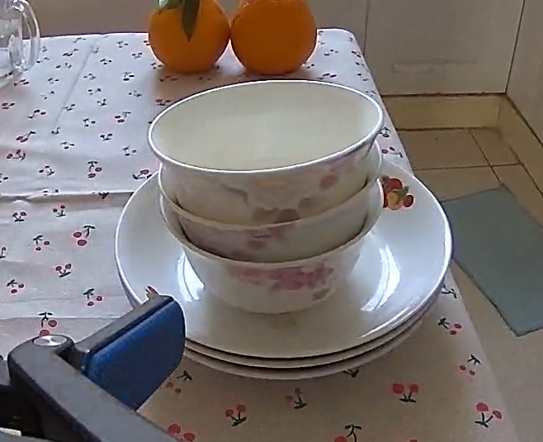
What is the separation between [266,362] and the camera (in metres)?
0.27

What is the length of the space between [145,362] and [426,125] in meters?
1.49

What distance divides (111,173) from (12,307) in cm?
14.4

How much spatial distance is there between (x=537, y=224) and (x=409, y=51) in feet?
1.67

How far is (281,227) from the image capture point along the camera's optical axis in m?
0.26

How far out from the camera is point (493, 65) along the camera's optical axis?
4.683ft

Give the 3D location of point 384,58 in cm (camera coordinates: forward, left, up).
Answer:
(140.9, -26.3, 38.7)

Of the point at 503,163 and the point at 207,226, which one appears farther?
the point at 503,163

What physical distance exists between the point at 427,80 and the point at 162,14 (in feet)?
3.41

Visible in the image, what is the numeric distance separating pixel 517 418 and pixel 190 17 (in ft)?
2.53

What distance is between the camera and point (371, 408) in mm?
297

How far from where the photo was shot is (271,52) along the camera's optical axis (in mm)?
557

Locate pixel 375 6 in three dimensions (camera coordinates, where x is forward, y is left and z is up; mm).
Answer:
(1320, -228, 486)

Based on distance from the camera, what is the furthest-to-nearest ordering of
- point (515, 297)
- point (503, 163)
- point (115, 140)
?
point (503, 163) → point (515, 297) → point (115, 140)

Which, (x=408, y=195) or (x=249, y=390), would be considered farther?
(x=408, y=195)

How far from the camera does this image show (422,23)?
53.19 inches

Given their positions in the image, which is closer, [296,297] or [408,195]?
[296,297]

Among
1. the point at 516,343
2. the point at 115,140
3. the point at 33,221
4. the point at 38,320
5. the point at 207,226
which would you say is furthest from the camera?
the point at 516,343

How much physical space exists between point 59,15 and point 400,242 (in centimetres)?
119.4

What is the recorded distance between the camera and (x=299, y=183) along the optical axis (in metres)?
0.25

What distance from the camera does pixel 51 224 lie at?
1.346 feet

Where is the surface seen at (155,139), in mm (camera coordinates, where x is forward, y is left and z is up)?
(286, 55, 37)

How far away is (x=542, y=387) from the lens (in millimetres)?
929
